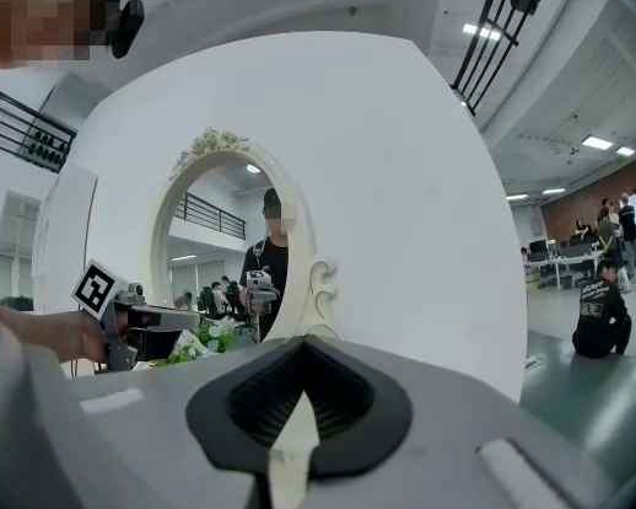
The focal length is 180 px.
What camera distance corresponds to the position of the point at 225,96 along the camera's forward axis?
0.490 m

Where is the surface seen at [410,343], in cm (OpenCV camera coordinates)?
(19.8, 19.0, 35.9)

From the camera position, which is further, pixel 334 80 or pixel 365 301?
pixel 334 80

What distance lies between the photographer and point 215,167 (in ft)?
1.591

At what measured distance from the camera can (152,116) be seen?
0.534 metres

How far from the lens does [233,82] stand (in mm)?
500

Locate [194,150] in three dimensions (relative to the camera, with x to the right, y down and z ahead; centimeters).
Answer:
(-37.4, -31.6, 44.9)

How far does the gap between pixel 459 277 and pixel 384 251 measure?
18.9cm

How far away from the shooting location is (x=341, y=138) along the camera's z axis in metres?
0.425

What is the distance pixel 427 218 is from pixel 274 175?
0.371 m

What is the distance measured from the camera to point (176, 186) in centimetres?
47.7

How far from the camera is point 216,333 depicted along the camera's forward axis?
0.483 metres

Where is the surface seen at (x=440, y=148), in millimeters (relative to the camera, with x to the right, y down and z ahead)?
(331, -277, 407)

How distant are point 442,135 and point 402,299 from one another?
45.6 centimetres

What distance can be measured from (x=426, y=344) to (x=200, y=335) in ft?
1.994

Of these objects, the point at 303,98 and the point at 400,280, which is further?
the point at 303,98

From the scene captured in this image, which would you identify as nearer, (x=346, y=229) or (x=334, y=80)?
(x=346, y=229)

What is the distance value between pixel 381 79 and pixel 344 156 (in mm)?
361

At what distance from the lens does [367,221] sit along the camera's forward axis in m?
0.395

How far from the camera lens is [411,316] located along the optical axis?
366 mm

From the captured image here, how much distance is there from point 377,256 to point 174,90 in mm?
1137
